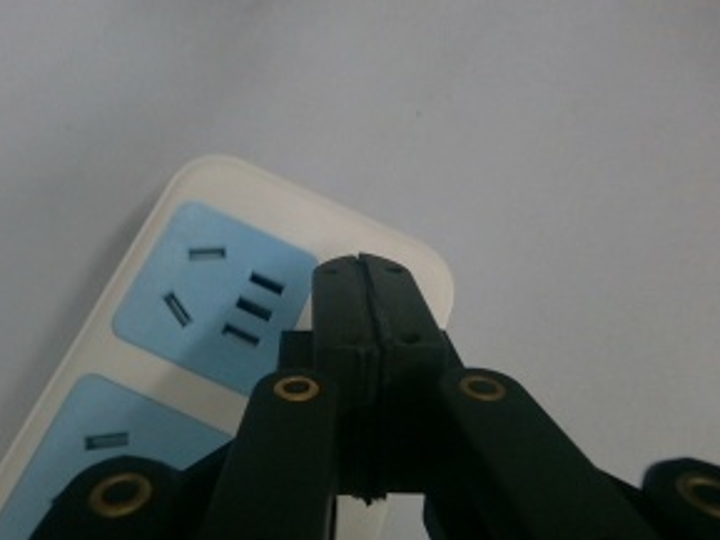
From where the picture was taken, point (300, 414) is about 0.06 m away.
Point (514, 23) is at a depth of 0.20 m.
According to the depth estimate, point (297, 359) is 0.09 m from the camera.
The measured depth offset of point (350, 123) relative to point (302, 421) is 0.11 m.
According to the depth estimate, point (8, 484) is 0.09 m from the camera.
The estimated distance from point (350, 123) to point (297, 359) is 0.10 m.
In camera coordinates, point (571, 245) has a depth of 0.17 m.
